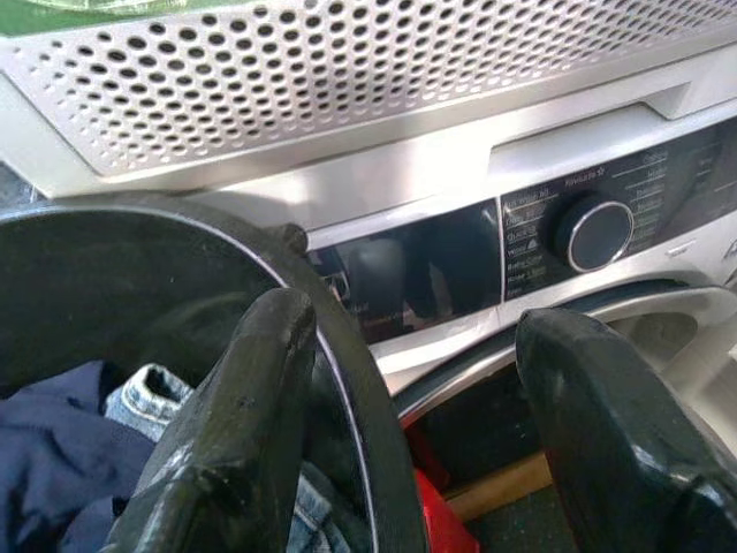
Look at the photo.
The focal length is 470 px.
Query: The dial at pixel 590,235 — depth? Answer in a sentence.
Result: The z-distance from the camera to the dial at pixel 590,235 is 297mm.
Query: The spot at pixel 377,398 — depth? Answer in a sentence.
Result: The z-distance from the camera to the spot at pixel 377,398 is 121mm.
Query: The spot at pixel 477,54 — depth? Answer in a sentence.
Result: The z-distance from the camera to the spot at pixel 477,54 is 185mm.
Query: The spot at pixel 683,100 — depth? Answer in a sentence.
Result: The z-distance from the camera to the spot at pixel 683,100 is 268mm.
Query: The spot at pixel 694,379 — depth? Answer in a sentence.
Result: The z-distance from the camera to the spot at pixel 694,379 is 508mm.
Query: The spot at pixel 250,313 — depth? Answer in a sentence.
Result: The z-distance from the camera to the spot at pixel 250,313 is 85mm.
